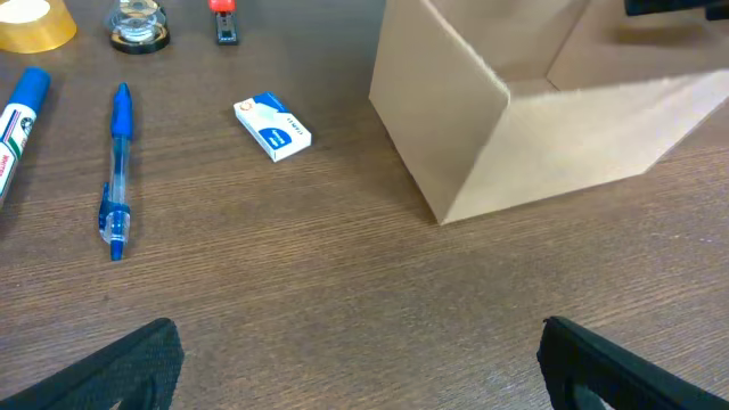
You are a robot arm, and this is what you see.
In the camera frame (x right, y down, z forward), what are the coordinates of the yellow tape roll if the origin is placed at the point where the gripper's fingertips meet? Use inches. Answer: (-9.6, -6.8, 7.1)
